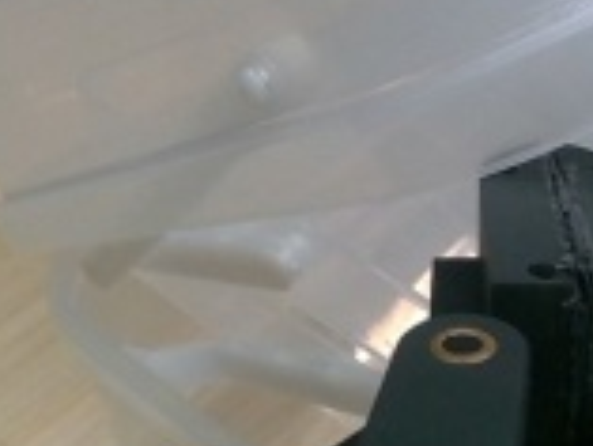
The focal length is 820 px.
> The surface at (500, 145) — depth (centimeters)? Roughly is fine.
It's 10 cm away.
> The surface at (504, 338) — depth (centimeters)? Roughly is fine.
It's 7 cm away.
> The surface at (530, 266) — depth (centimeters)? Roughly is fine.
It's 8 cm away.
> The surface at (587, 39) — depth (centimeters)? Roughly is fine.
It's 10 cm away.
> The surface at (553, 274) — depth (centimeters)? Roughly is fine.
It's 8 cm away.
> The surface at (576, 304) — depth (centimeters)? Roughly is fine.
It's 8 cm away.
